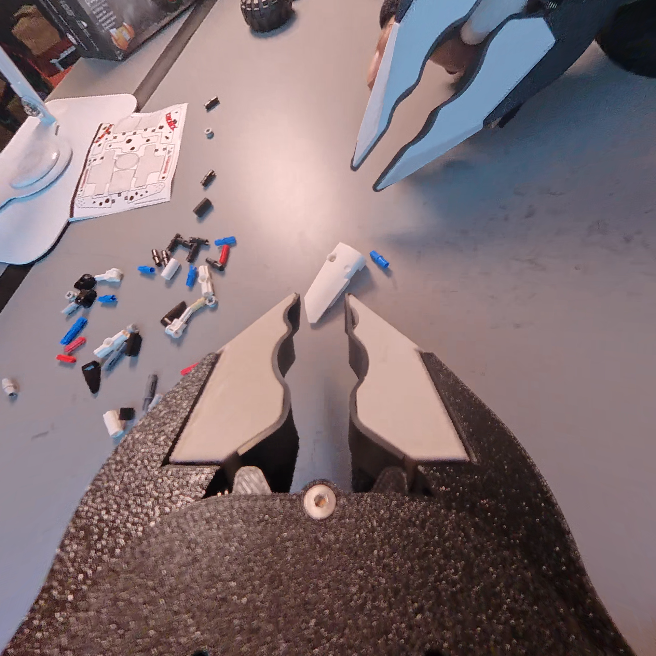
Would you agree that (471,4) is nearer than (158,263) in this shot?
Yes

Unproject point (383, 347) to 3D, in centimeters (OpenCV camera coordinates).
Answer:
(2.0, 0.7, 9.9)

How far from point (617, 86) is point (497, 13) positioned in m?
0.129

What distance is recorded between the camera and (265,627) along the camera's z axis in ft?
0.126

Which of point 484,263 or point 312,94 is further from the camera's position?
point 312,94

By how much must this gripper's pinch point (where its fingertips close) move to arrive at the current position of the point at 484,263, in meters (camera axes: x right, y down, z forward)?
(0.098, -0.026, 0.019)

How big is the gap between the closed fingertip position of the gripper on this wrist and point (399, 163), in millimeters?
94

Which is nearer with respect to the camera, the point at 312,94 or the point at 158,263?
the point at 158,263

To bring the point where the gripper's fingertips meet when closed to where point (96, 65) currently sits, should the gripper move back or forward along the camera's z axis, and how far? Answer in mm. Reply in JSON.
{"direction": "forward", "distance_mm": 212}

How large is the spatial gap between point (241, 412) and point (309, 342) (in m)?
0.105

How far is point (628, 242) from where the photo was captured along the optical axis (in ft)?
0.521

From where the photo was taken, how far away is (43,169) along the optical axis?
285 millimetres

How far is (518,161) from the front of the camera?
19.2 cm

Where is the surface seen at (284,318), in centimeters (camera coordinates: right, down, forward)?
(-1.8, -0.4, 11.4)

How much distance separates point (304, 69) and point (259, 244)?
204mm

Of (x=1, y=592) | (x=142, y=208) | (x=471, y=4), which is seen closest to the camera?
(x=471, y=4)

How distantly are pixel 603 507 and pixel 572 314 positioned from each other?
0.305 ft

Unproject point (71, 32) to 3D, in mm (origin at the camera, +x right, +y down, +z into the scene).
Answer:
(-326, -376, 350)

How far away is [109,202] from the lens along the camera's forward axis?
26.0 centimetres

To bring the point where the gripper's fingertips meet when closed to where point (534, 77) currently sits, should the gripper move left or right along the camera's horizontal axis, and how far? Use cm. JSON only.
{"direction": "right", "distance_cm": 10.4}

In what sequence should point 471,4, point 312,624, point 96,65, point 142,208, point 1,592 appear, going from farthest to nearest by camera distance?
point 96,65, point 142,208, point 1,592, point 471,4, point 312,624

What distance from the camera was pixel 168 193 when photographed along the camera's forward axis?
25.0cm

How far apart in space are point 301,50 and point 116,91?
233 millimetres

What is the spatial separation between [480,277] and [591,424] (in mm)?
92

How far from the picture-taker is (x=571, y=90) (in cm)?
20.3

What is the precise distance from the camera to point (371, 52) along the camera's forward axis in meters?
0.262

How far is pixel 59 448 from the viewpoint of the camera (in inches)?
7.32
